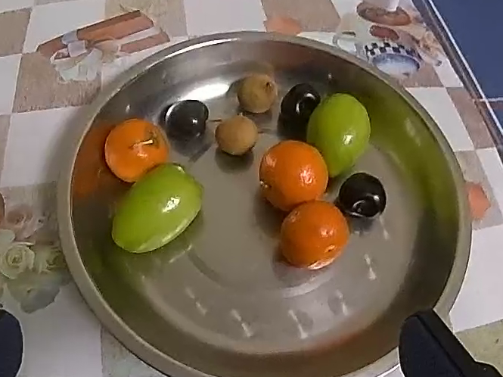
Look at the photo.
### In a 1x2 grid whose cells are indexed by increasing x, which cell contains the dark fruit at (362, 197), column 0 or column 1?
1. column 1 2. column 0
1.

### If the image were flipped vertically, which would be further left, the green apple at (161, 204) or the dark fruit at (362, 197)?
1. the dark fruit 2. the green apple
2.

